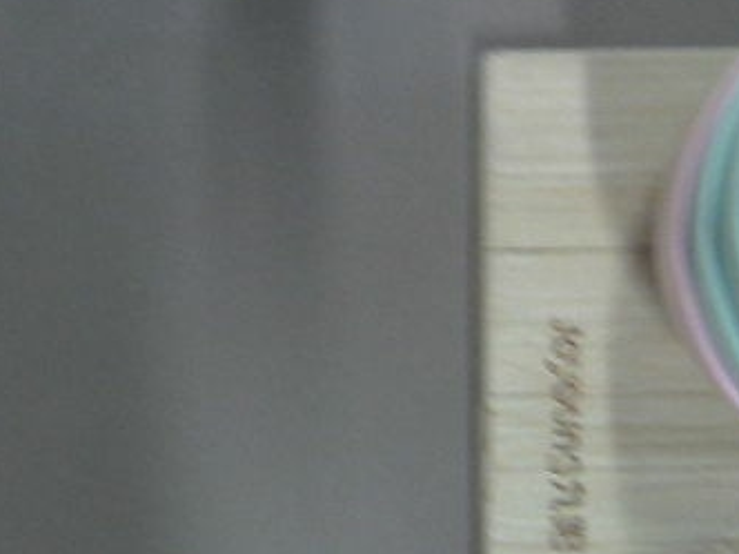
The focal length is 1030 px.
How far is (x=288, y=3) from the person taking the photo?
331 millimetres

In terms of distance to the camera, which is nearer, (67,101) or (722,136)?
(722,136)

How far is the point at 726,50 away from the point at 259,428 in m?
0.19

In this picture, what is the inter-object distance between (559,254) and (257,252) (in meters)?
0.09

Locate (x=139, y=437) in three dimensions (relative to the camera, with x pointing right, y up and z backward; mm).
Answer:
(-73, -51, -325)

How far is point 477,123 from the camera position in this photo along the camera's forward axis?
0.34m

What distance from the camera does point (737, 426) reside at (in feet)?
1.09

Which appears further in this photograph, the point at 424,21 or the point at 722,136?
the point at 424,21

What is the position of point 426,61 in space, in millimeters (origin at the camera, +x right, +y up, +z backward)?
(18, 71, -337)

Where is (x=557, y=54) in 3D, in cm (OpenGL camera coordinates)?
(5.8, 6.9, -32.6)

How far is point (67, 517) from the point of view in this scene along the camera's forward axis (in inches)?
12.65

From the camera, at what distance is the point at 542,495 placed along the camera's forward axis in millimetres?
325

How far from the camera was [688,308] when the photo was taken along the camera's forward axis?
0.27 meters

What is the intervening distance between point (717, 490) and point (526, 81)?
0.14 meters

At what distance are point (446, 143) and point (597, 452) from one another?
106mm

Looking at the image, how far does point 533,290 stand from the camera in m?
0.33

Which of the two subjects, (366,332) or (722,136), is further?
(366,332)

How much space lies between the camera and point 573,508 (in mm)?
327

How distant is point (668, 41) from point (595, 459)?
138 mm

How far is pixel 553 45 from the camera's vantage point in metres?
0.34

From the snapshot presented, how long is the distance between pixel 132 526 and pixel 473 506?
108 millimetres
